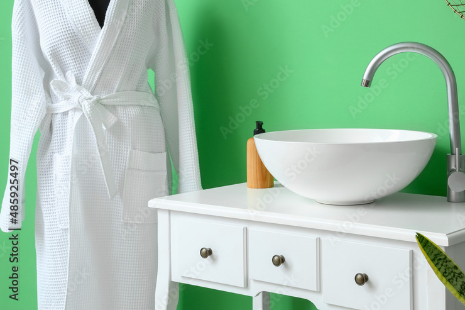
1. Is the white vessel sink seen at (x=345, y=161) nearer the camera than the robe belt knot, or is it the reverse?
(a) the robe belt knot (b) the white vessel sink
(b)
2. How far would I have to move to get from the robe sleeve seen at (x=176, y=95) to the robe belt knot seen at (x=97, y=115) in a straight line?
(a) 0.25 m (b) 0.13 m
(a)
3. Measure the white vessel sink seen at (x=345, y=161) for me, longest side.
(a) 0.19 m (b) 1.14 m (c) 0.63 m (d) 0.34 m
(d)
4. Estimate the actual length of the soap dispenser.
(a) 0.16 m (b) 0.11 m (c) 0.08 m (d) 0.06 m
(a)
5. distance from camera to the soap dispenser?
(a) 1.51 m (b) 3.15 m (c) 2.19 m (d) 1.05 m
(c)
